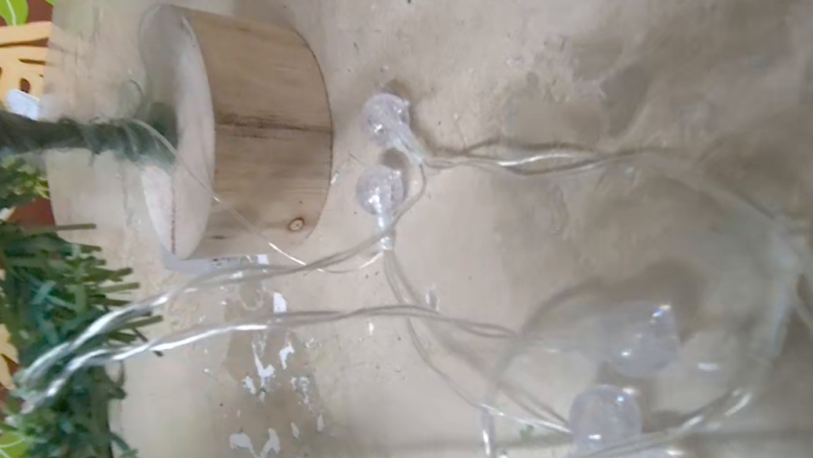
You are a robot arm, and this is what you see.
Edge to edge, how wide is the bulb at <603, 412>, in millimetres?
-> 19 millimeters
I want to know how far the bulb at <603, 412> is from the camera.
[a] 965 millimeters
[b] 508 millimeters
[c] 141 millimeters
[d] 267 millimeters
-> c
